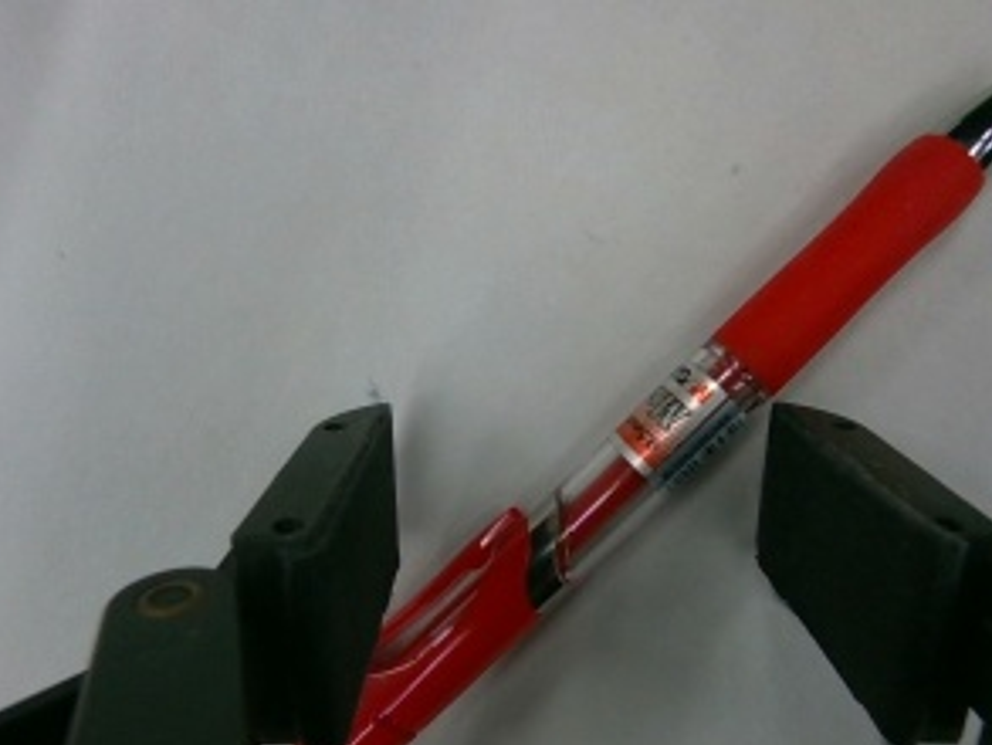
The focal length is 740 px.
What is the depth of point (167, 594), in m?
0.06
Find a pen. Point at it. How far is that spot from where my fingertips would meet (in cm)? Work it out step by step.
Where the fingertips would meet: at (583, 455), depth: about 11.4 cm
Pen: at (475, 611), depth: about 10.5 cm
Forward = object depth - fingertip depth = 10.5 - 11.4 = -0.9 cm
Right of the fingertips: about -1.6 cm
Down from the fingertips: about 2.2 cm
Distance = sqrt(forward^2 + right^2 + down^2) = sqrt((-0.9)^2 + (-1.6)^2 + 2.2^2) = 2.9 cm
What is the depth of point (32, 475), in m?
0.12
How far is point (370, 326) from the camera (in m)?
0.11
